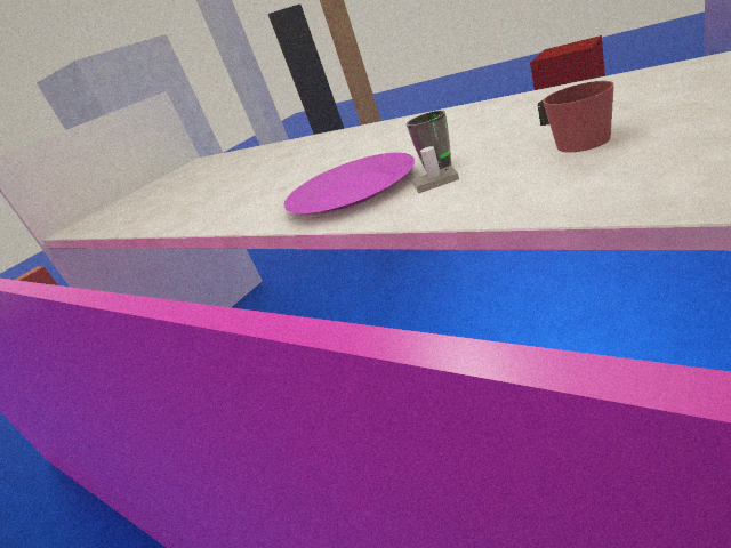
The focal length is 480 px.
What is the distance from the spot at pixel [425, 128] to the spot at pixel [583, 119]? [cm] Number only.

23.4

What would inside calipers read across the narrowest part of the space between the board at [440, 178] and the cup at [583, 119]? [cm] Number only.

15.0

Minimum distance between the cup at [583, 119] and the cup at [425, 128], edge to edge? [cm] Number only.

15.2

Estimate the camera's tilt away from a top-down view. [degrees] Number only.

63

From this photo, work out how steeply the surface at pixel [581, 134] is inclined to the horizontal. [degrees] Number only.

82

